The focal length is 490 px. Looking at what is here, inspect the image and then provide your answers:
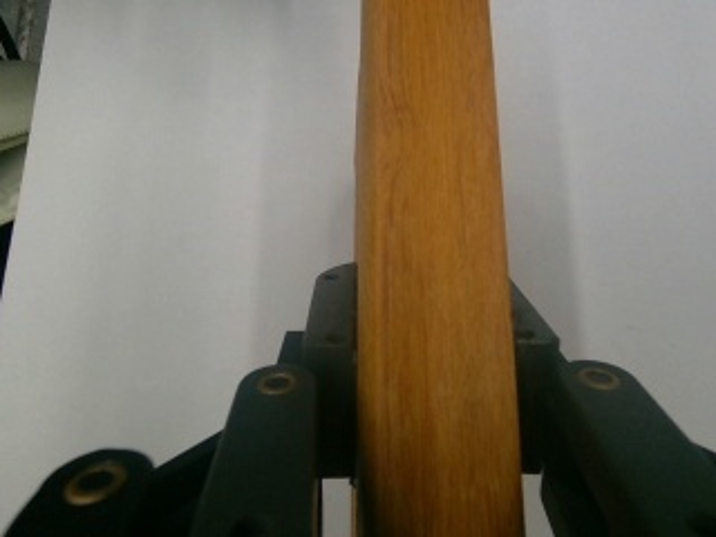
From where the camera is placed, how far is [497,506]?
2.62 inches

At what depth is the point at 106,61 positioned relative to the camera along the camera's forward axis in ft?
0.78

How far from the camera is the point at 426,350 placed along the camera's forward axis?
7.1 centimetres

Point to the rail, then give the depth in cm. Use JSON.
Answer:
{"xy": [430, 258], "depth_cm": 7.4}

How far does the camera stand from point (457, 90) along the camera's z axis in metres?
0.08

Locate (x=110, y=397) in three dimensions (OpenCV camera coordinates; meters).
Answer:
(-0.103, 0.054, 0.204)

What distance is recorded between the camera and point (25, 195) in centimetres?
22.8

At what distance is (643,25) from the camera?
0.675 feet

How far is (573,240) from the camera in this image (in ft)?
0.63

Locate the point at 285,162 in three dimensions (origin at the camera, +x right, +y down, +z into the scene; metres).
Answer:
(-0.032, -0.047, 0.215)

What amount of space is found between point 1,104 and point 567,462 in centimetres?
40.4

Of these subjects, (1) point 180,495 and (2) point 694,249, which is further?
(2) point 694,249

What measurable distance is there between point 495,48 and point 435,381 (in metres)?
0.19

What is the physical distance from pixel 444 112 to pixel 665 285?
0.497 feet

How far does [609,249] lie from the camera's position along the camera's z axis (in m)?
0.19

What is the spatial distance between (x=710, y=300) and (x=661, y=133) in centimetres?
7.0

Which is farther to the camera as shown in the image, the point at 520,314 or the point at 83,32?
the point at 83,32
